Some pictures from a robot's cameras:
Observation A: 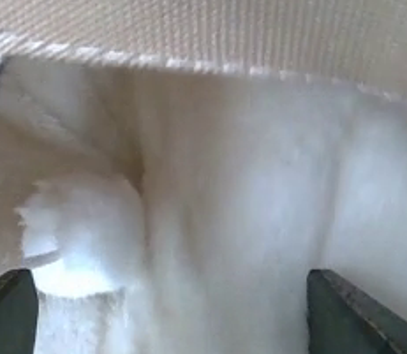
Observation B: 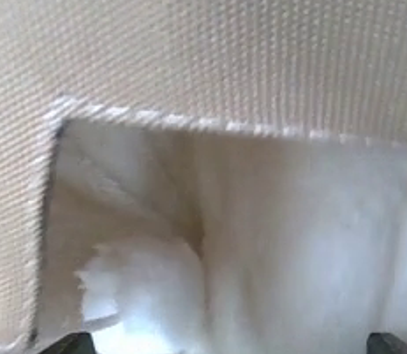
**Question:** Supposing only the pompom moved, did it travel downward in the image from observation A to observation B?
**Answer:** yes

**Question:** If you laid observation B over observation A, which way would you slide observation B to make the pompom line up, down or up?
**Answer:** up

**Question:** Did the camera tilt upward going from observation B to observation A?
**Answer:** no

